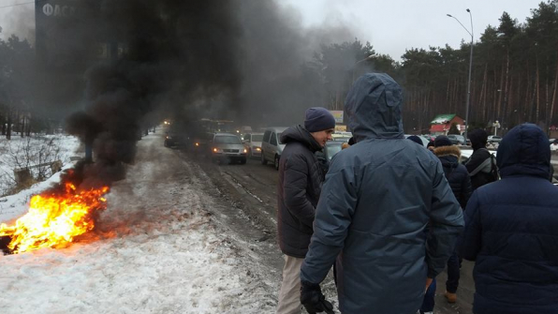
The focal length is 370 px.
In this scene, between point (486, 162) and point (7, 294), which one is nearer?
point (7, 294)

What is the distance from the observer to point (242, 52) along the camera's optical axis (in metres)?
13.4

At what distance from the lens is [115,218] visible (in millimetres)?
7096

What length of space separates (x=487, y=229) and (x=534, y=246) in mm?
223

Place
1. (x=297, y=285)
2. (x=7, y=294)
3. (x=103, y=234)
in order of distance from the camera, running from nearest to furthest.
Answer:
1. (x=297, y=285)
2. (x=7, y=294)
3. (x=103, y=234)

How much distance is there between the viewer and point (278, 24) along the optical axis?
16095 mm

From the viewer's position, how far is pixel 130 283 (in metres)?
4.24

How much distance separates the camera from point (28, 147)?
549 inches

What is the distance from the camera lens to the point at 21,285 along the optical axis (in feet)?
13.2

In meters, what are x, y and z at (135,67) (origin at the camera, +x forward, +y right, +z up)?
(7.91, -3.06, 1.89)

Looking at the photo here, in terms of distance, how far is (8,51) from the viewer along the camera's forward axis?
25921 mm

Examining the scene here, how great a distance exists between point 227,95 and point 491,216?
560 inches

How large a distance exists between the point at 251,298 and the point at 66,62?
23.5 feet

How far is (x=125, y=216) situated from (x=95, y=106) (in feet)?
7.36

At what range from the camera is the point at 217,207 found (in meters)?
8.88

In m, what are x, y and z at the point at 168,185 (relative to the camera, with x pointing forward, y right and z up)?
(11.68, -3.46, -0.88)

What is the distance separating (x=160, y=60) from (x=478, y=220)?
316 inches

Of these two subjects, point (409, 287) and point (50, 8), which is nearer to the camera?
point (409, 287)

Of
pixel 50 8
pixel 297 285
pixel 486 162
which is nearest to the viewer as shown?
pixel 297 285

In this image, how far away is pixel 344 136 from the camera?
16971 mm

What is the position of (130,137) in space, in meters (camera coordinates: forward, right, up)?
(7.47, -2.99, 0.40)

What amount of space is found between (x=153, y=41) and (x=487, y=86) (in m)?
57.4
